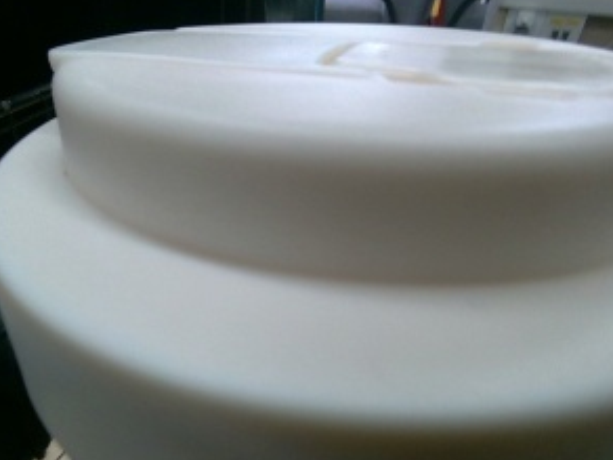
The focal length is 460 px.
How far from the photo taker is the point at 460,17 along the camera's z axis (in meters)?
3.186

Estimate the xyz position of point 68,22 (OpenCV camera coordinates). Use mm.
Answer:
(-627, -549, 1129)

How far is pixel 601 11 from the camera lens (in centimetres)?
113.7

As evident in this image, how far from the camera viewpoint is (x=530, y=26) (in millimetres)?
1190

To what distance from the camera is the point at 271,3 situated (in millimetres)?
1405

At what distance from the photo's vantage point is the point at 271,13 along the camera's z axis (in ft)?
4.651

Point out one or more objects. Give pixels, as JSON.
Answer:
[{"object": "white lidded paper cup", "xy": [357, 246]}]

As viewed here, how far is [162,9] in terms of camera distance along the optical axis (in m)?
1.158

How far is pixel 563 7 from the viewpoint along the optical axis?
3.779ft

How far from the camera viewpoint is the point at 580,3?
1.140 meters
